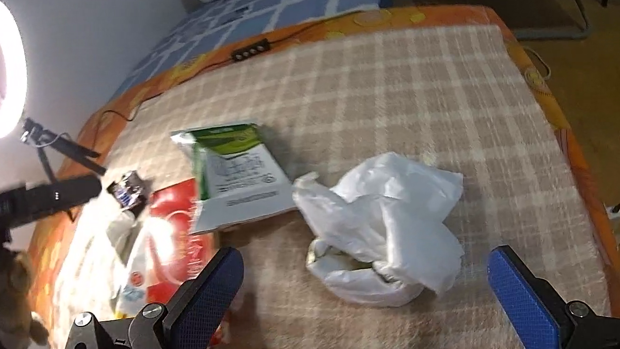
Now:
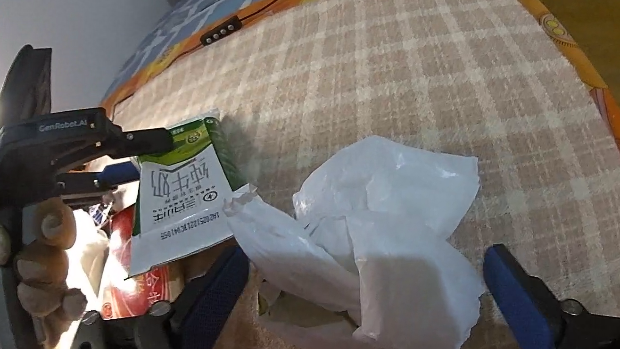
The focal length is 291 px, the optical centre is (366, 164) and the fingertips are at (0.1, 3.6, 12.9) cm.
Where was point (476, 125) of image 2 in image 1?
[464, 151]
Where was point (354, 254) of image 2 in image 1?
[383, 218]
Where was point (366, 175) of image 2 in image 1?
[386, 177]
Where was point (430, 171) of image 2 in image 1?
[430, 179]
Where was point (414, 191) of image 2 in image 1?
[419, 190]
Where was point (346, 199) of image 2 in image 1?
[374, 191]
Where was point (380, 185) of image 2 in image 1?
[395, 183]
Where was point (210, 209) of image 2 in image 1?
[271, 188]
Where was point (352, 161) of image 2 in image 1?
[376, 168]
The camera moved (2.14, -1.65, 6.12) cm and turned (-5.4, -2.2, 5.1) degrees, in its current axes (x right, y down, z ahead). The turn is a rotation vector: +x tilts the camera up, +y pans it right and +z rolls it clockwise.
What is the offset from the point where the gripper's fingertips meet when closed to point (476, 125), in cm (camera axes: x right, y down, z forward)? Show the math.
In image 1: (464, 151)
Lens distortion: small
With the camera's turn undone = (464, 151) rotated by (5.4, 2.2, -5.1) degrees = (475, 114)
Disparity in y = 114 - 125 = -11 px
Pixels from centre = 114 - 164 = -50 px
Depth = (focal length · move down - pixels from centre · move ahead) / disparity = (291 · (-1.65) - (-50) · 6.12) / (-11) = (-480.15 - (-306)) / (-11) = -174.15 / (-11) = 15.8 cm
Right of the camera ≈ 6.4 cm
Down from the camera ≈ -2.2 cm
Offset = (right, down, depth) - fingertips = (6.4, -2.2, 15.8) - (0.1, 3.6, 12.9) = (6.3, -5.8, 2.9) cm
Between the fingers? no
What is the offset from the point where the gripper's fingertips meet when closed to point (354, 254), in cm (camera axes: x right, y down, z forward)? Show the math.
In image 1: (383, 218)
Lens distortion: small
With the camera's turn undone = (383, 218) rotated by (5.4, 2.2, -5.1) degrees = (397, 188)
Disparity in y = 188 - 254 = -66 px
Pixels from centre = 188 - 164 = 24 px
Depth = (focal length · move down - pixels from centre · move ahead) / disparity = (291 · (-1.65) - 24 · 6.12) / (-66) = (-480.15 - 146.88) / (-66) = -627.03 / (-66) = 9.5 cm
Right of the camera ≈ -0.4 cm
Down from the camera ≈ 3.1 cm
Offset = (right, down, depth) - fingertips = (-0.4, 3.1, 9.5) - (0.1, 3.6, 12.9) = (-0.5, -0.5, -3.4) cm
Between the fingers? maybe
